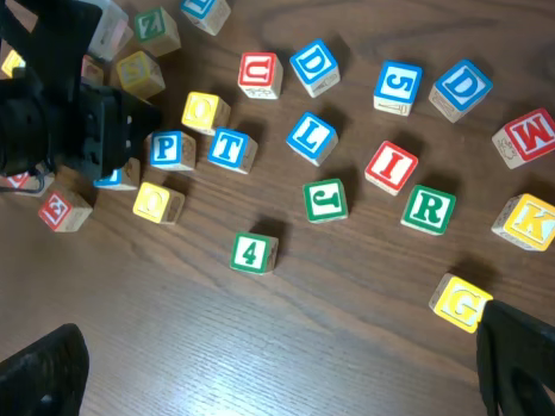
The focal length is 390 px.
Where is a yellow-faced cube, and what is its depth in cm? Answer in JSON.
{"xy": [206, 109], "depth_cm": 33.8}
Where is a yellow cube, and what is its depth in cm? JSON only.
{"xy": [457, 300], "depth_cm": 27.0}
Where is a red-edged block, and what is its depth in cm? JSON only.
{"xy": [391, 167], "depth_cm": 29.2}
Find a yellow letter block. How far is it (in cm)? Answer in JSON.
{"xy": [158, 204], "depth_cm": 34.0}
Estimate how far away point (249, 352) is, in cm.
33.7
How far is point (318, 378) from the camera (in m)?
0.32
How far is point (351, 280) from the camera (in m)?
0.32
